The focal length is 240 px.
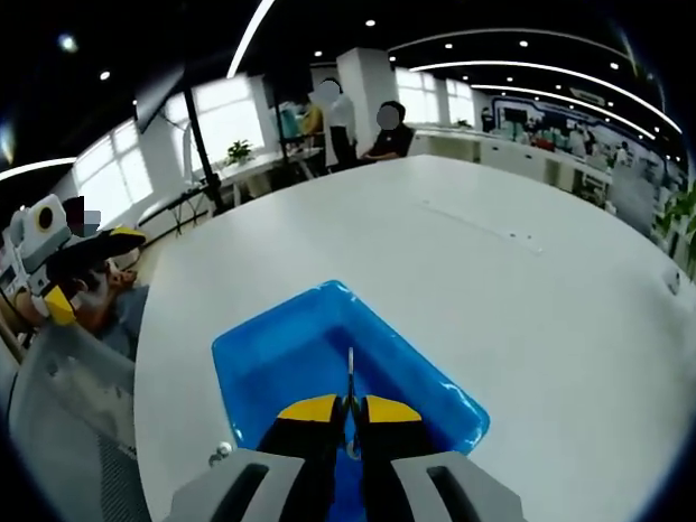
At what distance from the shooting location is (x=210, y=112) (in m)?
2.952

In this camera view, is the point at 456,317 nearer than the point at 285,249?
Yes

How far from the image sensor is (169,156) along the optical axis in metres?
2.874

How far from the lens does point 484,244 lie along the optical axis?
0.317 meters

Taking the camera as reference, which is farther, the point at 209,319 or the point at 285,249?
the point at 285,249

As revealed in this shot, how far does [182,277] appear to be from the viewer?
37.6 cm

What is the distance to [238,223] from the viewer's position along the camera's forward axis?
556mm

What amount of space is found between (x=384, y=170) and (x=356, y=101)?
133.02 inches

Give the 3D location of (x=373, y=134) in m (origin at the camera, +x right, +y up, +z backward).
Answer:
(0.411, 2.056, -3.447)

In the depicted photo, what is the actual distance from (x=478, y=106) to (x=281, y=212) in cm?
723.4

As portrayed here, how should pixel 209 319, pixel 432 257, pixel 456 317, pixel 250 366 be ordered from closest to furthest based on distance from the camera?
pixel 250 366
pixel 456 317
pixel 209 319
pixel 432 257

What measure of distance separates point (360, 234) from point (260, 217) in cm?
29.7

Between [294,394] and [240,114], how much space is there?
4507mm

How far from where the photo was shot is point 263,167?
183.4cm

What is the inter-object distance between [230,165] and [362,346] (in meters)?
3.254

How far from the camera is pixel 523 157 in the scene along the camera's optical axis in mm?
1677

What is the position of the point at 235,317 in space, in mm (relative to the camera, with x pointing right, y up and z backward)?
(-137, -67, -259)

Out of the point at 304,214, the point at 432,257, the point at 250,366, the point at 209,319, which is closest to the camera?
the point at 250,366

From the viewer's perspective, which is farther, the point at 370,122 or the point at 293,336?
the point at 370,122

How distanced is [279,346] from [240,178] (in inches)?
76.47

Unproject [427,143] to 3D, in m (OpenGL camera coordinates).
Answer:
(0.989, 1.494, -2.611)

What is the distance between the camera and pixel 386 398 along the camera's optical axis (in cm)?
15.4

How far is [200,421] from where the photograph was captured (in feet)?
0.475
